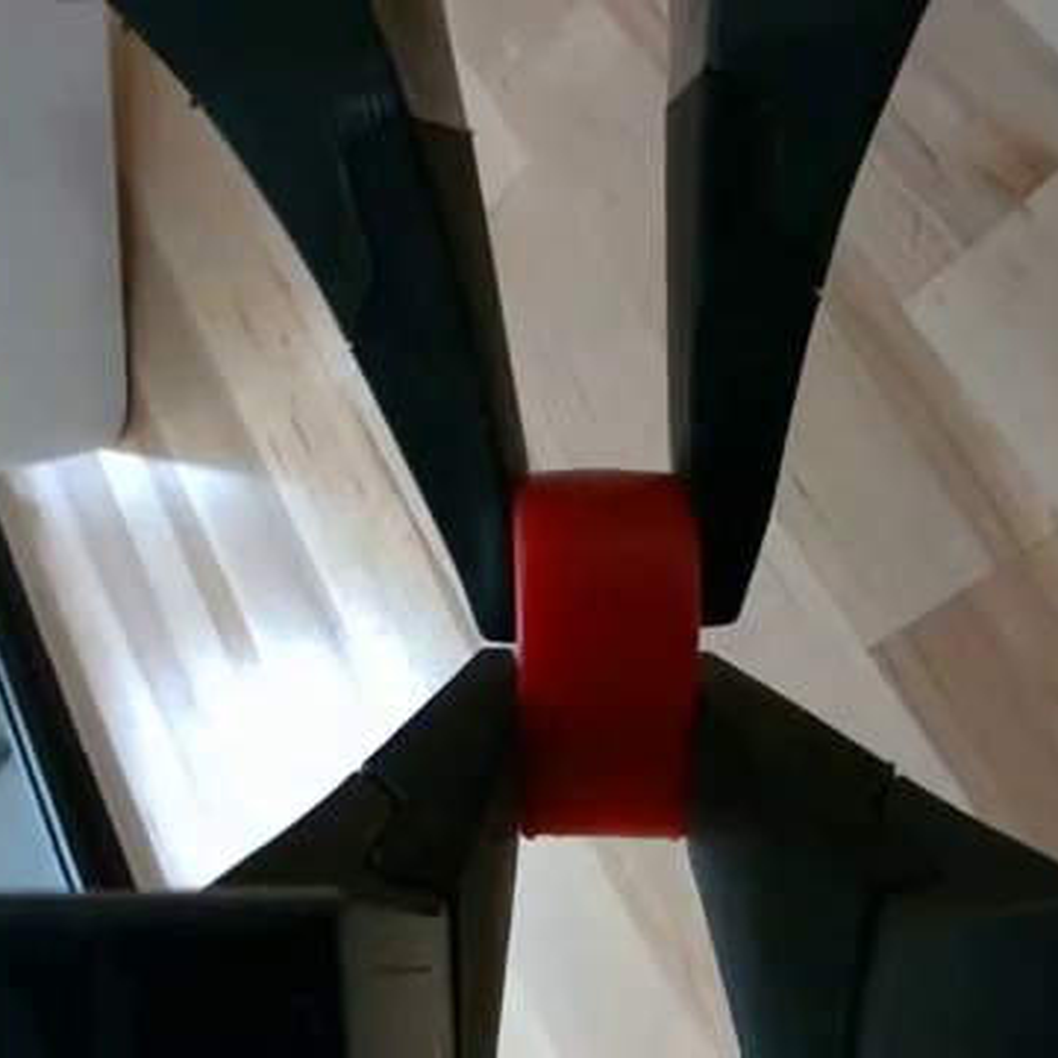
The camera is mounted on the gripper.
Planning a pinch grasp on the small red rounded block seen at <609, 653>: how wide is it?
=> 0.017 m.
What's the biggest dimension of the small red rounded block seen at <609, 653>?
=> 0.036 m.
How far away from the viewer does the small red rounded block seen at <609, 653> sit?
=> 0.089 m.
